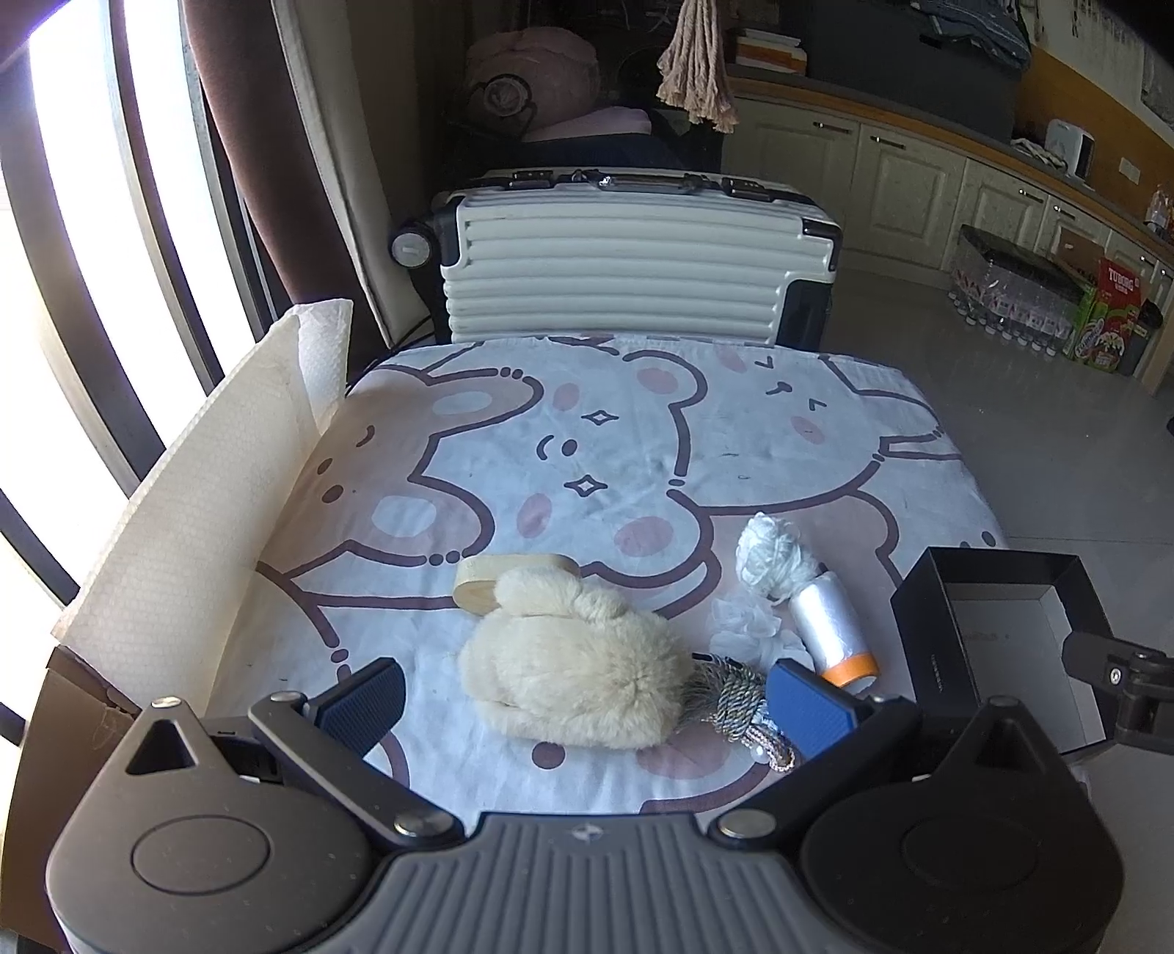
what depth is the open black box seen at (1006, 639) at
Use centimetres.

36.5 centimetres

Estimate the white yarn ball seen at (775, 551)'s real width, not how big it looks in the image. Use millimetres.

53 millimetres

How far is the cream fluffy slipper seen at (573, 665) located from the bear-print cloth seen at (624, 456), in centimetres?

26.3 centimetres

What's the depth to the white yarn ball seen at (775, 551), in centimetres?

37.3 centimetres

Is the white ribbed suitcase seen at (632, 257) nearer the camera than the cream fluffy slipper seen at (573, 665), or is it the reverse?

the cream fluffy slipper

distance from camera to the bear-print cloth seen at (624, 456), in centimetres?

50.8 centimetres

